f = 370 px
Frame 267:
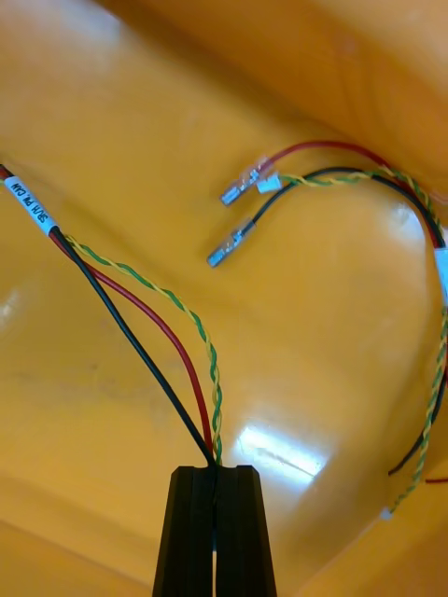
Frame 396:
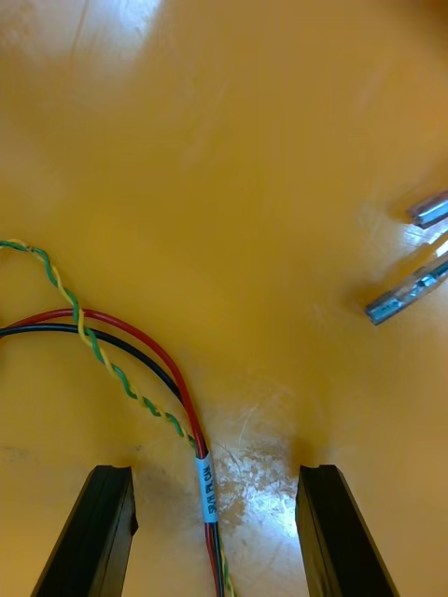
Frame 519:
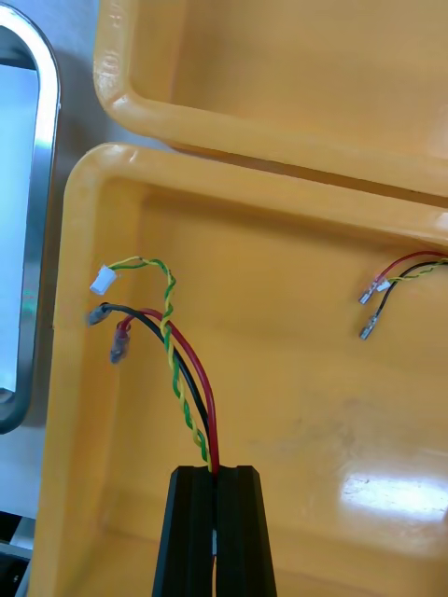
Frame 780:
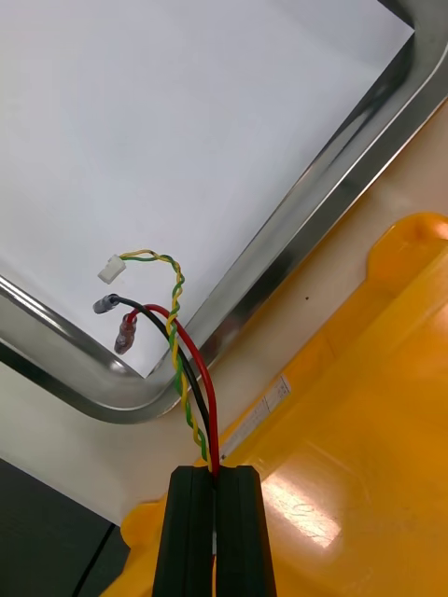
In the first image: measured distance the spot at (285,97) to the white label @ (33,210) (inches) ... 3.9
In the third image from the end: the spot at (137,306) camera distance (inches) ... 3.6
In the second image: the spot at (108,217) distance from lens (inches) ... 3.4
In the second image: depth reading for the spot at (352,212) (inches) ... 3.3
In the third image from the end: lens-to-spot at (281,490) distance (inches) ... 4.3
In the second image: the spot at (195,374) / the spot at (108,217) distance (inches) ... 1.8
